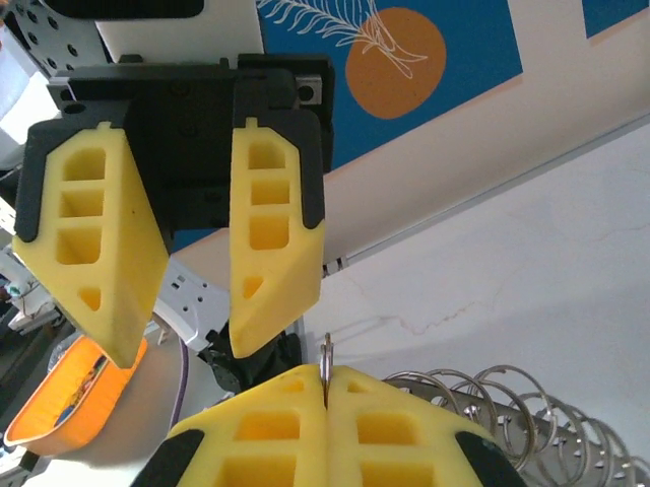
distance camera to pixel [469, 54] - 63.1 centimetres
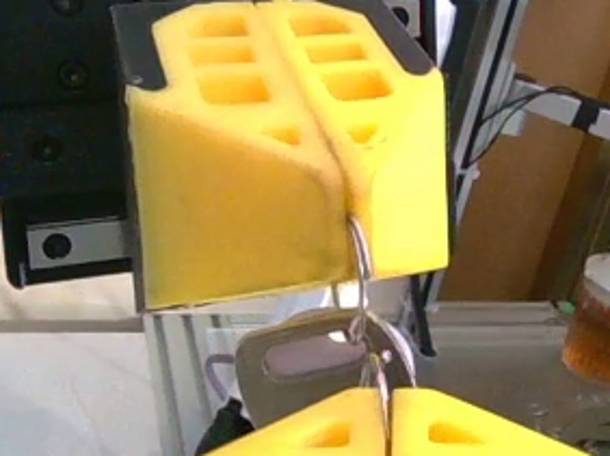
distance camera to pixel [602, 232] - 123.9 centimetres
